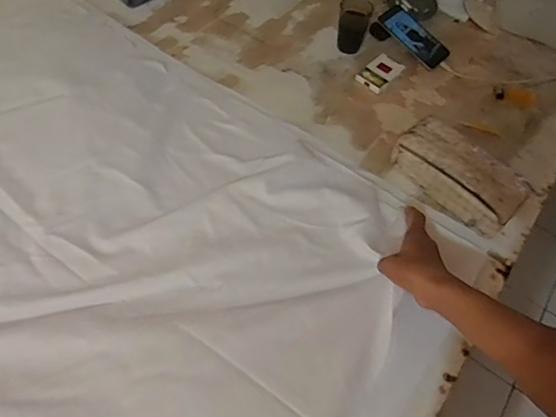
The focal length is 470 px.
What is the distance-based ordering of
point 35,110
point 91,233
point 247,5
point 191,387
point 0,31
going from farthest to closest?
point 247,5 → point 0,31 → point 35,110 → point 91,233 → point 191,387

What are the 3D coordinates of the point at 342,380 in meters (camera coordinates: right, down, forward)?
(0.084, 0.220, 0.600)

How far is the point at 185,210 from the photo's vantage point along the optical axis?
0.736 metres

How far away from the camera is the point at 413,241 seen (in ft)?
2.000

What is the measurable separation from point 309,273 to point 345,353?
0.128 m

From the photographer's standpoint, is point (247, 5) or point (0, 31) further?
point (247, 5)

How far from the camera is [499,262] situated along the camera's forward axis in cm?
71.3

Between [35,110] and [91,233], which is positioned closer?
[91,233]

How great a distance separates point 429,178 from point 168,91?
483mm

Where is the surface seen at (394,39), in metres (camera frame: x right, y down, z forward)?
(0.247, -0.355, 0.953)

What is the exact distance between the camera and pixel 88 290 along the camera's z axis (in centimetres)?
67.7

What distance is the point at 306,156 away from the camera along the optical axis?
78.0 cm

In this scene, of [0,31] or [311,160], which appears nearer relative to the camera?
[311,160]

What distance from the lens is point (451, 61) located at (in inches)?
38.08

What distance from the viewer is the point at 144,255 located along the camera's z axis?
707 mm

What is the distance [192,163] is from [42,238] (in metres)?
0.246

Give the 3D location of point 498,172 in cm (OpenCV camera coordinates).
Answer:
(35.8, -5.8, 73.1)

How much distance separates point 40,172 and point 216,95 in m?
0.313

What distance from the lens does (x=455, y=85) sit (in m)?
0.918

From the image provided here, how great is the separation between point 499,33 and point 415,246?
2.270 feet

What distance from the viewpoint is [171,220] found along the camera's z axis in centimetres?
73.2

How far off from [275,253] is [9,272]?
1.224ft

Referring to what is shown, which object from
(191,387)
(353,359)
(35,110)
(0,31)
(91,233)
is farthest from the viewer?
(0,31)
